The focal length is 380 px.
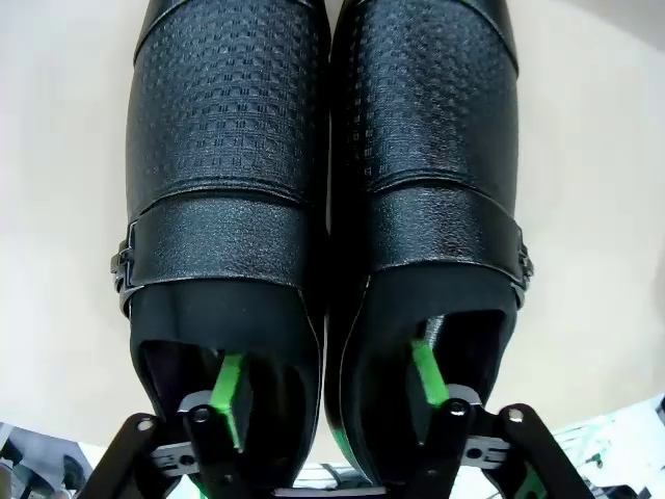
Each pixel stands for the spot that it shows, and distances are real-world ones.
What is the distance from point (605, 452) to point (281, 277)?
719 mm

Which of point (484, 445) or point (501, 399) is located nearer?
point (484, 445)

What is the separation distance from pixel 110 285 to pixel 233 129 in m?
0.137

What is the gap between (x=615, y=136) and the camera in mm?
182

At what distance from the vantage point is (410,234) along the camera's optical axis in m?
0.105

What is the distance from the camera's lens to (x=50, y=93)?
0.144 m

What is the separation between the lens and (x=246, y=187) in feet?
0.335

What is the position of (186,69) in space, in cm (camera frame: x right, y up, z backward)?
(-4.8, 6.2, -10.8)

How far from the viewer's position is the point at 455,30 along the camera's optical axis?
0.109m

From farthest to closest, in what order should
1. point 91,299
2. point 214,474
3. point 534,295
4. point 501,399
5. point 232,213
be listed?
1. point 501,399
2. point 534,295
3. point 91,299
4. point 232,213
5. point 214,474

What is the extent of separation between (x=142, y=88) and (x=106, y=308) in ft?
0.447

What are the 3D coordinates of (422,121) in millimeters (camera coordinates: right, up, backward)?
(28, 42, -109)

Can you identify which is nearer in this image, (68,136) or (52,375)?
(68,136)

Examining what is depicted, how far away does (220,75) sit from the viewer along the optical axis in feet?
0.353

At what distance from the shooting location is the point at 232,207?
10.0 cm

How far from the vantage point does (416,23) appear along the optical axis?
10.8cm

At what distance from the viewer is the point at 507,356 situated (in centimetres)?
23.5

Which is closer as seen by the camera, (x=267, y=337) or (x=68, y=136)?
(x=267, y=337)

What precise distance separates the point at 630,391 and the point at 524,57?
1.129ft

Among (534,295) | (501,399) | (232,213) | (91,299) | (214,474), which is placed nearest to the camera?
(214,474)

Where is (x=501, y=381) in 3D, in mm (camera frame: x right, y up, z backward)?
(123, -91, -245)

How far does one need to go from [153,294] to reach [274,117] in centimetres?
6.4

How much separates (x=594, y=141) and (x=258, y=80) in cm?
19.9
